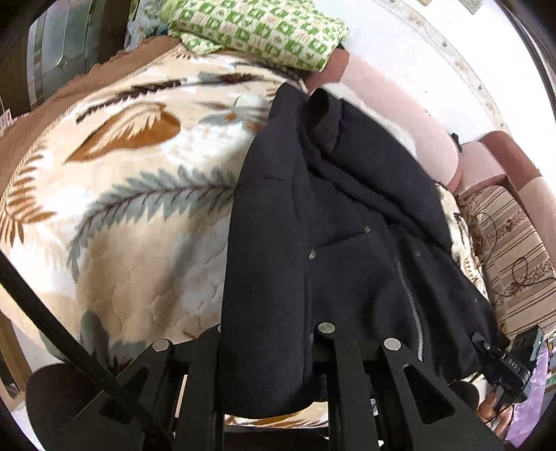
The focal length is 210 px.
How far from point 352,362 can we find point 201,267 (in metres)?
0.145

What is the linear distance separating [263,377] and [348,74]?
0.729m

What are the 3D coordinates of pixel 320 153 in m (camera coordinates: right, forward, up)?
(0.061, 0.282, 0.110)

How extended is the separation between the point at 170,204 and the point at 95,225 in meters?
0.078

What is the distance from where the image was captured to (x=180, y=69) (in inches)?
13.67

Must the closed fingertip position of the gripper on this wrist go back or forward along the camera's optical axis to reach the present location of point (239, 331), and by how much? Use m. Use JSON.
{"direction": "back", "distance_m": 0.057}

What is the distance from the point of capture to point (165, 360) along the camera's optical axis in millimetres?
59

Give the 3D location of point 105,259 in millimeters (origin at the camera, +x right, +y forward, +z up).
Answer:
(-143, 135, -23)

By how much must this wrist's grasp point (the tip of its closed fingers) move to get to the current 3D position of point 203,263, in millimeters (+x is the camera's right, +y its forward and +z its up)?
(-63, 46, 7)

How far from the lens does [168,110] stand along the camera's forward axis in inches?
9.17

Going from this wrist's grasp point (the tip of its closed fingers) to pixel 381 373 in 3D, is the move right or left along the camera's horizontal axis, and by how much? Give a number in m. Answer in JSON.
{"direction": "right", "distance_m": 0.039}

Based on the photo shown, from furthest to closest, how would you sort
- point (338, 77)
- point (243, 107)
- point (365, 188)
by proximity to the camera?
point (338, 77) → point (243, 107) → point (365, 188)

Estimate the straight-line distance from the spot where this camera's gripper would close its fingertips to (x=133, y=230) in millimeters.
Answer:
133

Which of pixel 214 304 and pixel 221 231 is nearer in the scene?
pixel 214 304

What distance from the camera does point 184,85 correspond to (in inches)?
12.47

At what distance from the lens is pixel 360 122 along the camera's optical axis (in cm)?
27.9

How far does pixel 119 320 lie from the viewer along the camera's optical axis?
0.123 m

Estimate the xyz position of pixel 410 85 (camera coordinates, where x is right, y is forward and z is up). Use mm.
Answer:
(596, 640, 652)

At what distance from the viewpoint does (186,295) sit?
6.17 inches

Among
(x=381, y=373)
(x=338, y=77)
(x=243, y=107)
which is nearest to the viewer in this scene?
(x=381, y=373)

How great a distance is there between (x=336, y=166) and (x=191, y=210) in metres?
0.198

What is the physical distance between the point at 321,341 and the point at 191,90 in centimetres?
43.4

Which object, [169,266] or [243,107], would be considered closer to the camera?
[169,266]

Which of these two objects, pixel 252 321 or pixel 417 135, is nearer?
pixel 252 321

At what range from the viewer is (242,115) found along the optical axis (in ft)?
1.064

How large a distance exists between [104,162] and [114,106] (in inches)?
5.99

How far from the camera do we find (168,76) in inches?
12.58
